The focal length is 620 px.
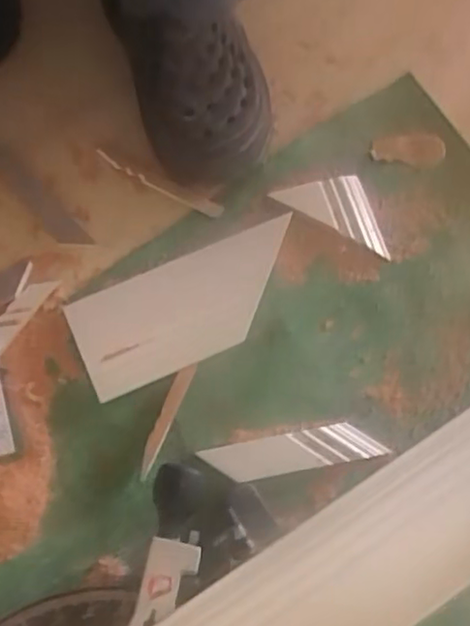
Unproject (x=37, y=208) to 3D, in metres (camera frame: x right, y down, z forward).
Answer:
(-0.195, -0.102, 0.609)

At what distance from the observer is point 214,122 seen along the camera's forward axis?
584 millimetres

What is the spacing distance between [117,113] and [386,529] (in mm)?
465

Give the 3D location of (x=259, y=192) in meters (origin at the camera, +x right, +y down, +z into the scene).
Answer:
(0.022, -0.116, 0.621)

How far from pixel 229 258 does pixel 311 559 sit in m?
0.278

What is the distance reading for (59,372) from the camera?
0.563 m

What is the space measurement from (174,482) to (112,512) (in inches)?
3.15

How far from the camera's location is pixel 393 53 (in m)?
0.677

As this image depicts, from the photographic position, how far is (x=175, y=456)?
0.540 meters

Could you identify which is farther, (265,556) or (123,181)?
(123,181)

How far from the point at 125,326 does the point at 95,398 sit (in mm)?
71

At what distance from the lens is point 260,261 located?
59.5cm

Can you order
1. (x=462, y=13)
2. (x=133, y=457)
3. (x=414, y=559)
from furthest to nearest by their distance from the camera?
(x=462, y=13)
(x=133, y=457)
(x=414, y=559)

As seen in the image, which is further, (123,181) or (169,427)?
(123,181)

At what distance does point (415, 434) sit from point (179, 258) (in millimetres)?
269

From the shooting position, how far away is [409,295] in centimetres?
60.4

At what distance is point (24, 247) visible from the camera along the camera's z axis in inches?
23.45

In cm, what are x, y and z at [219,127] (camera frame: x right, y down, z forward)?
(-1.6, -16.8, 58.4)

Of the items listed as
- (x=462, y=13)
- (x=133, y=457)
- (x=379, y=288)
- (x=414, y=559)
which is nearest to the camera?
(x=414, y=559)

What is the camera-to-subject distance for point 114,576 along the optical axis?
0.510 meters

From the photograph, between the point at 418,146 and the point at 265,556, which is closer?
the point at 265,556

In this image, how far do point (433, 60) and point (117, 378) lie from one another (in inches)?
18.05

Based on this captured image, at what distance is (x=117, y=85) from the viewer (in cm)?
64.9
